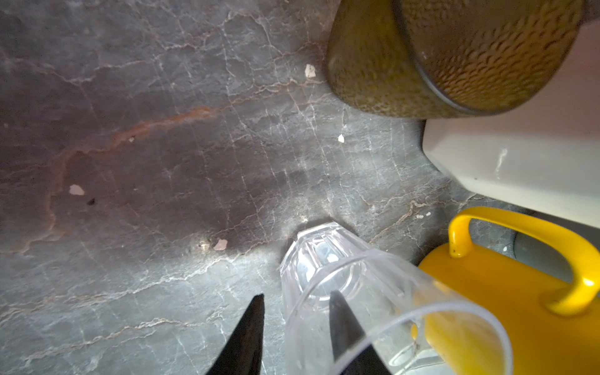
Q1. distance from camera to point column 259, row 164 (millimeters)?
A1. 132 mm

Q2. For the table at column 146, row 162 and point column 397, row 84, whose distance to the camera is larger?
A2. the table at column 146, row 162

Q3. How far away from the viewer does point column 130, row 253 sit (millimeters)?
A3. 124 mm

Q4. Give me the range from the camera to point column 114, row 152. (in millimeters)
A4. 113 mm

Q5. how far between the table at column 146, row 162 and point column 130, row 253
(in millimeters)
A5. 52 mm

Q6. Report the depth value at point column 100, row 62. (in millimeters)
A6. 105 mm

